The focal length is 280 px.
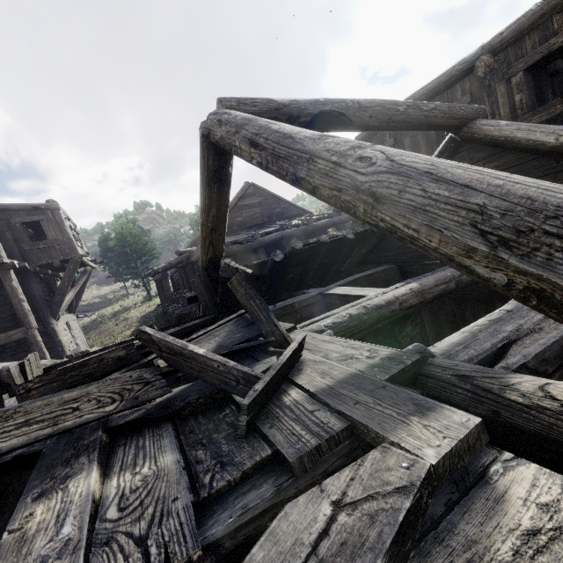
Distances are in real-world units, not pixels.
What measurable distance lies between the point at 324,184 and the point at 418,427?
143 centimetres

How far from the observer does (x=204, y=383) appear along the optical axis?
88.0 inches

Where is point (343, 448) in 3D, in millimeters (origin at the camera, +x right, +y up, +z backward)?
(313, -841, -1421)

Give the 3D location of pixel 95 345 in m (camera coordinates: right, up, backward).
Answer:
(-13.35, -4.58, -20.20)

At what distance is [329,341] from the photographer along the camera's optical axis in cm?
268

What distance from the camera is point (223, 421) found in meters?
1.78

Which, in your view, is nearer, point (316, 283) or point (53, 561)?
point (53, 561)

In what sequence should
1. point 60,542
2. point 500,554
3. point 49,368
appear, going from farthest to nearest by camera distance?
point 49,368, point 60,542, point 500,554

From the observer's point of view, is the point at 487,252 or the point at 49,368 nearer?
the point at 487,252

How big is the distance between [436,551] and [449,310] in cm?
644

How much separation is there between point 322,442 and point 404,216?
3.77ft

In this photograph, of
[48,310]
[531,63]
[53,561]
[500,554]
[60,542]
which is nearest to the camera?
[500,554]

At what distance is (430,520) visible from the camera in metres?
1.08

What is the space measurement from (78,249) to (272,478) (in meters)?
16.8

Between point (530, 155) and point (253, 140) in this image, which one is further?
point (530, 155)

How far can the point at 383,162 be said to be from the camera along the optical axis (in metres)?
1.48

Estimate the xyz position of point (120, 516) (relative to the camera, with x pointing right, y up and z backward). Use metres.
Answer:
(-0.68, -1.00, -1.19)

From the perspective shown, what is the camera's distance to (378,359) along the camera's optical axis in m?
2.04

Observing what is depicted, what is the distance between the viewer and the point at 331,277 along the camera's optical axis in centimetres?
865

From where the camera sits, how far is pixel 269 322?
8.82 ft

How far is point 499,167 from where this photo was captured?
5.00 meters

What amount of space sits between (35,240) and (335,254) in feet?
61.7

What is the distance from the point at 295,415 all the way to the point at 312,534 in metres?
0.70
